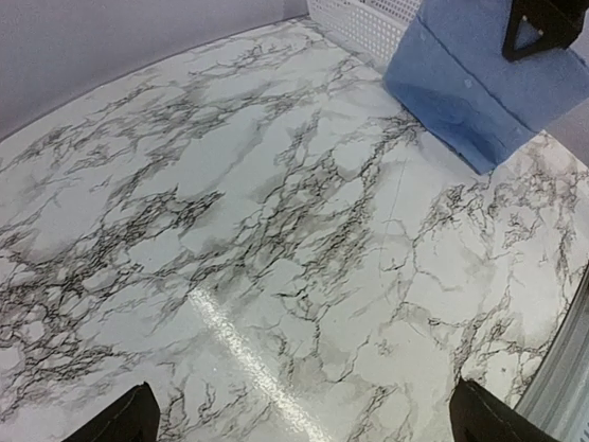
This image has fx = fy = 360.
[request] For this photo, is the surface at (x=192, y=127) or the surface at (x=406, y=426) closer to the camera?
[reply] Comparing the surface at (x=192, y=127) with the surface at (x=406, y=426), the nearer to the camera is the surface at (x=406, y=426).
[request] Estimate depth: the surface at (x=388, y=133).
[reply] As far as I can tell, the surface at (x=388, y=133) is 48 cm from the camera.
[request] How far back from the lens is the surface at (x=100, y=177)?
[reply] The range from the camera to the surface at (x=100, y=177) is 40 cm.
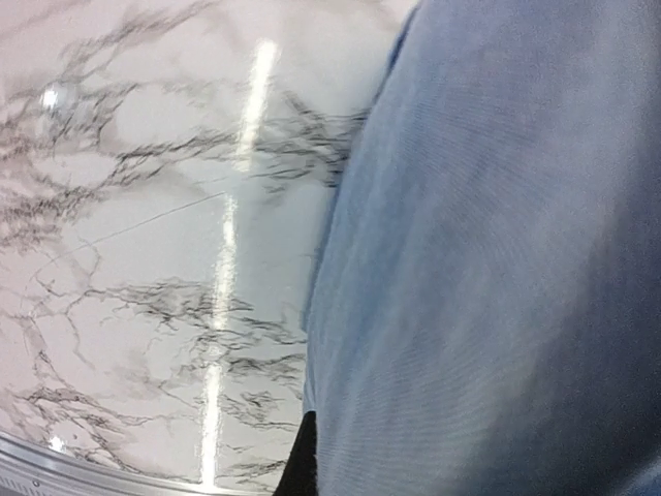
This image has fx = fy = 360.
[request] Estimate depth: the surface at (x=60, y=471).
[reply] As far as I can tell, the surface at (x=60, y=471) is 27 cm from the camera.
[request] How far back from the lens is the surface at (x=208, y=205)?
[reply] The range from the camera to the surface at (x=208, y=205) is 24 cm.
